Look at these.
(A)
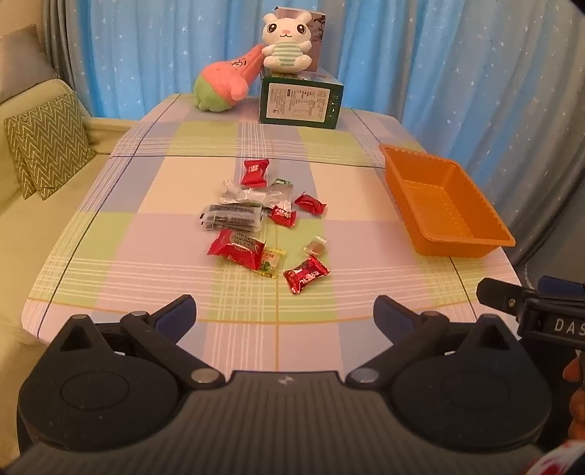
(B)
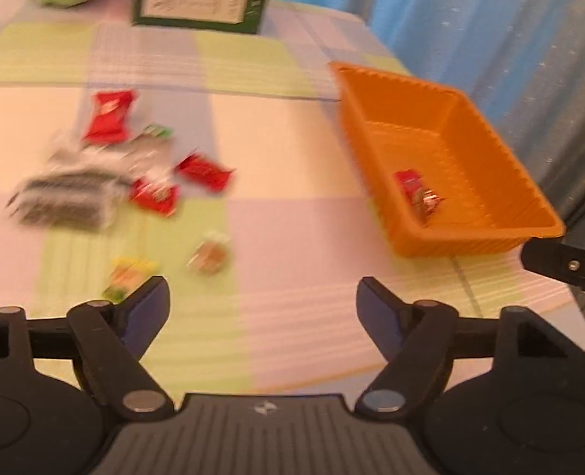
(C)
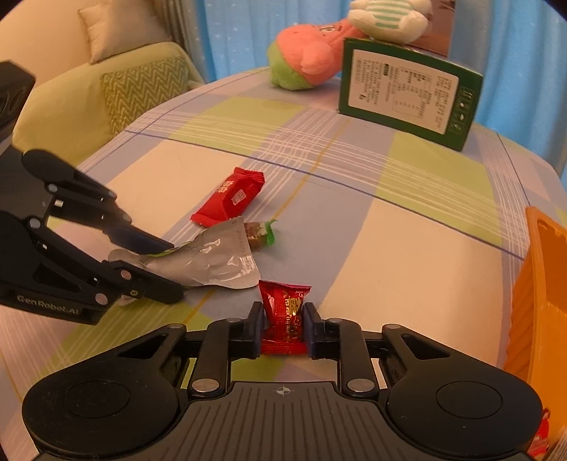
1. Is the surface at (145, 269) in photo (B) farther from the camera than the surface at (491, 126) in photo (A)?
nope
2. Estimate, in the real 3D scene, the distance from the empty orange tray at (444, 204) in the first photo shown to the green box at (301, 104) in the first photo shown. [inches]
roughly 16.6 inches
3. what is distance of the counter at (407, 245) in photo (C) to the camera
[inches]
roughly 8.2 inches
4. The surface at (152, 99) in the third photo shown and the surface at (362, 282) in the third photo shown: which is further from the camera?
the surface at (152, 99) in the third photo shown
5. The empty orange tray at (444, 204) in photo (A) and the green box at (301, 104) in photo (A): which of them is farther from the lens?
the green box
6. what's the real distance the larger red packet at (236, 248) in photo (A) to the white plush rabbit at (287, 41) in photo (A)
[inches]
roughly 21.5 inches
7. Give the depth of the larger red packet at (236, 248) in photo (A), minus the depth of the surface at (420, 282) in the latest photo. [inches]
5.8 inches
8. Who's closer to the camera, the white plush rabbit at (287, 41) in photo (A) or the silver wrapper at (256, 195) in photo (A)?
the silver wrapper
